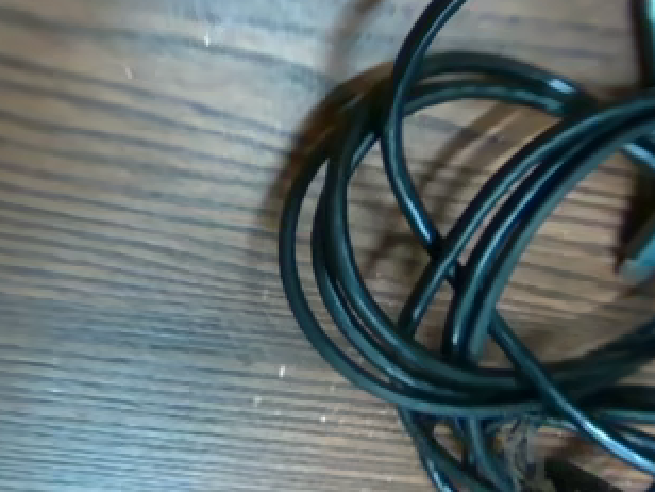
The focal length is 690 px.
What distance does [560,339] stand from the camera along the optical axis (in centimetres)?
21.0

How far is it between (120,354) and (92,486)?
0.131ft

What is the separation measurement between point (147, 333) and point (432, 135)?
0.286 feet

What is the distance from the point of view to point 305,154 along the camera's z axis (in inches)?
6.75

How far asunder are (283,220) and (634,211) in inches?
3.90

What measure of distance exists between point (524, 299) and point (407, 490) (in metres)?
0.07

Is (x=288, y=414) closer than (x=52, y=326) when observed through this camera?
No

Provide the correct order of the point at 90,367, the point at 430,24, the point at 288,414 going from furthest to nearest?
the point at 288,414
the point at 90,367
the point at 430,24

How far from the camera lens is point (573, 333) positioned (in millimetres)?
211

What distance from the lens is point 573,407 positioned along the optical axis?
0.17m

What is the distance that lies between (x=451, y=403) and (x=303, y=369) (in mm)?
42

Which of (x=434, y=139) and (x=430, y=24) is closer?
(x=430, y=24)

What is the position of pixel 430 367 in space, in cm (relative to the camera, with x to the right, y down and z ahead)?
(2.2, 2.7, 16.3)

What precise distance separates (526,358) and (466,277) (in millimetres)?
24

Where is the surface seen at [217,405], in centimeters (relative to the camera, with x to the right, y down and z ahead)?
(-3.0, 4.3, 18.4)

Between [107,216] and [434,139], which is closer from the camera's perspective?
[107,216]

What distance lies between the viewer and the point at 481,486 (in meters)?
0.20

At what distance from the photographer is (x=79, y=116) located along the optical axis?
0.15 meters

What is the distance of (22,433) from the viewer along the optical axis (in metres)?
0.17

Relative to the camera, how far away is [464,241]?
6.38 inches

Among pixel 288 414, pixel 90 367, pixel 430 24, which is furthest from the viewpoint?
pixel 288 414

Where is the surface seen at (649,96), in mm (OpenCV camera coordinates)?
(70, -33, 168)

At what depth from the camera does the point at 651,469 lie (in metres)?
0.17
